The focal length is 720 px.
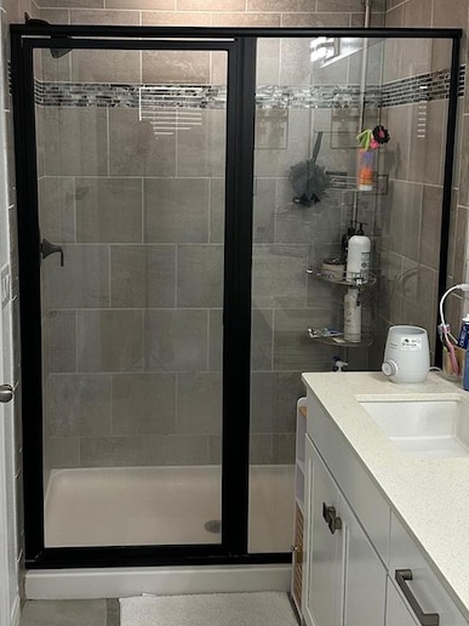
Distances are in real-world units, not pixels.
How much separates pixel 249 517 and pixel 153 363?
0.68 m

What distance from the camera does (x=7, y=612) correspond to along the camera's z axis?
2328mm

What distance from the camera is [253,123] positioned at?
2.45 m

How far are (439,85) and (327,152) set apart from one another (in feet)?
1.40

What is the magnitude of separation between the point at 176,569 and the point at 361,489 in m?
1.22

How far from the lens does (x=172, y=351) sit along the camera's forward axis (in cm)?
273

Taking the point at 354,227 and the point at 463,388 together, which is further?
the point at 354,227

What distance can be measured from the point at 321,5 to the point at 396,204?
1.06 metres

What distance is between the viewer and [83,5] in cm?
291

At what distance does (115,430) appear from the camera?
2819 millimetres

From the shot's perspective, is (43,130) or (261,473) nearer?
(43,130)

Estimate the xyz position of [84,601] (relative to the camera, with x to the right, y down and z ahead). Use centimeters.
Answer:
(-55, 103, 267)

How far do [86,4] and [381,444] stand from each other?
2199 mm

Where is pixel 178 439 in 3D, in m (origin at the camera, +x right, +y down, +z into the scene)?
(-0.22, 0.49, 2.83)

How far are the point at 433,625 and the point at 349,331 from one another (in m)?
1.43

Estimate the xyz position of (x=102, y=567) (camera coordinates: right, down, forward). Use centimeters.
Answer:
(-49, 93, 270)

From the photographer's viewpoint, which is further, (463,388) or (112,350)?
(112,350)

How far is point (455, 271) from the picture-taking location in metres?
2.44

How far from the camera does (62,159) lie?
2427 mm

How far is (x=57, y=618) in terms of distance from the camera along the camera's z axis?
2.57 metres

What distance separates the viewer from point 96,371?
271 centimetres
